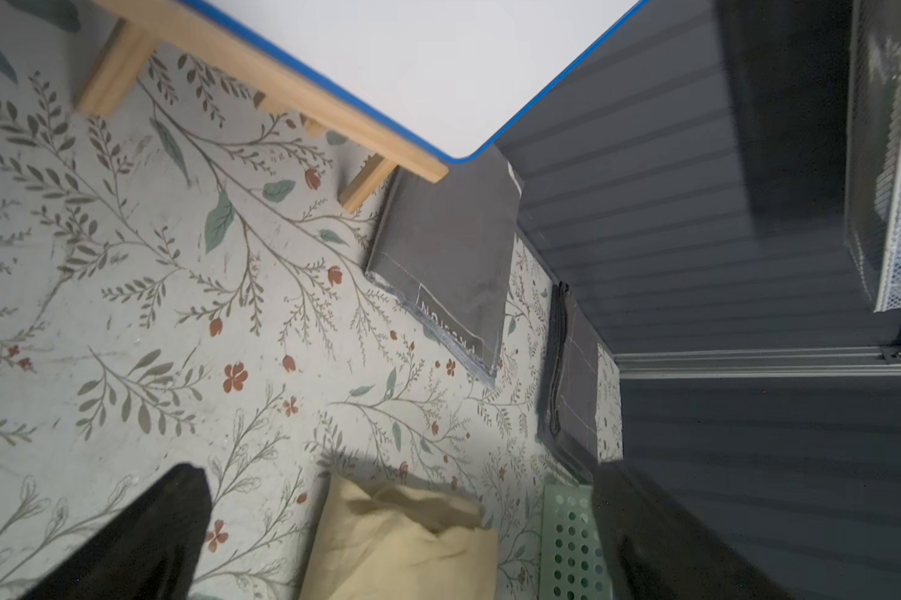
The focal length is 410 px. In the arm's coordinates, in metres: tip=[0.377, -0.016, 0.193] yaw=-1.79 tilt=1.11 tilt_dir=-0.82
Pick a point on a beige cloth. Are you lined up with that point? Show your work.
Beige cloth: at (403, 548)
Spot straight below the gripper: (134, 447)
Offset right in the image: about 0.174 m
Offset up in the image: about -0.068 m
Image right, in the arm's axes = (cos(yaw), sin(yaw)) = (cos(-1.79), sin(-1.79)) = (-0.217, -0.976)
Image up, in the arm's axes = (-sin(yaw), cos(yaw)) = (0.976, -0.217)
Move = offset right * image right + offset up * image up = 0.174 * (-0.217, -0.976) + (-0.068) * (0.976, -0.217) = (-0.104, -0.155) m
New position = tip + move = (0.377, -0.016) + (-0.104, -0.155) = (0.273, -0.171) m
Length of the move = sqrt((-0.104)^2 + (-0.155)^2) = 0.187 m
Lined up (within 0.02 m)? 0.187 >= 0.02, so no
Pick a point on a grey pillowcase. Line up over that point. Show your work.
Grey pillowcase: at (440, 259)
Spot straight below the gripper: (134, 447)
Offset right in the image: about 0.232 m
Offset up in the image: about 0.148 m
Image right, in the arm's axes = (cos(yaw), sin(yaw)) = (cos(-1.79), sin(-1.79)) = (-0.217, -0.976)
Image up, in the arm's axes = (-sin(yaw), cos(yaw)) = (0.976, -0.217)
Move = offset right * image right + offset up * image up = 0.232 * (-0.217, -0.976) + 0.148 * (0.976, -0.217) = (0.094, -0.259) m
New position = tip + move = (0.377, -0.016) + (0.094, -0.259) = (0.471, -0.275) m
Length of the move = sqrt(0.094^2 + (-0.259)^2) = 0.276 m
Lined up to begin with (within 0.02 m)? 0.276 >= 0.02, so no
